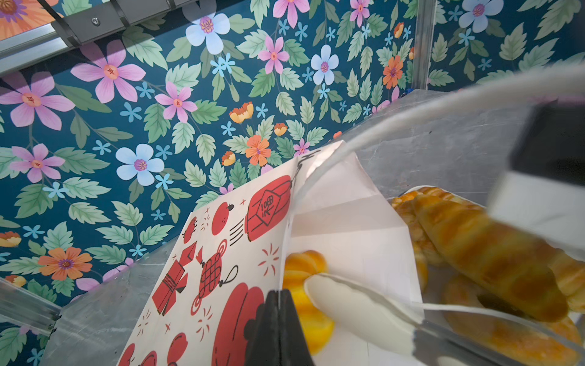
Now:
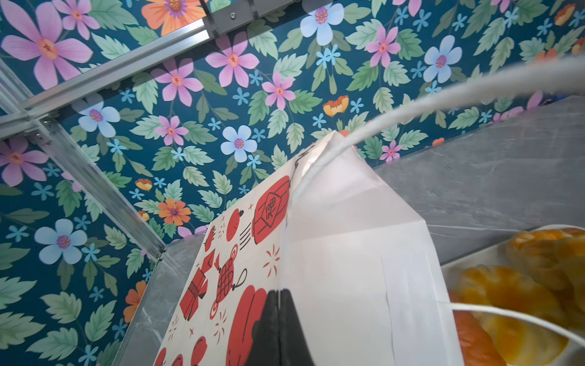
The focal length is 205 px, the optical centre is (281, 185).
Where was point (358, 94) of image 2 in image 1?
[261, 99]
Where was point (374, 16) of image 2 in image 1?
[259, 27]
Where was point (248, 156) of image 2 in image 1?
[155, 177]
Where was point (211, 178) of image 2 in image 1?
[112, 210]
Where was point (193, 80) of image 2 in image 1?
[57, 98]
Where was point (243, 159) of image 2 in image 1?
[150, 181]
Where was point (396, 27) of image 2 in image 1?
[281, 37]
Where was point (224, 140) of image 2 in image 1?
[120, 164]
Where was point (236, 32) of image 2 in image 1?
[107, 41]
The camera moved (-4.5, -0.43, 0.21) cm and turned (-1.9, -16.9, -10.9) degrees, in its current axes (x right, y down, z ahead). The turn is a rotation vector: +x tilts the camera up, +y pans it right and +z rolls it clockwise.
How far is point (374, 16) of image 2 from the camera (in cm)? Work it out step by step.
In image 1: (259, 27)
Lens distortion: small, but non-square pixels can throw off triangulation
Depth ≈ 41.1 cm
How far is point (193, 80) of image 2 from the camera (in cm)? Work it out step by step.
In image 1: (57, 98)
Lens distortion: small, but non-square pixels can throw off triangulation
Depth ≈ 42.7 cm
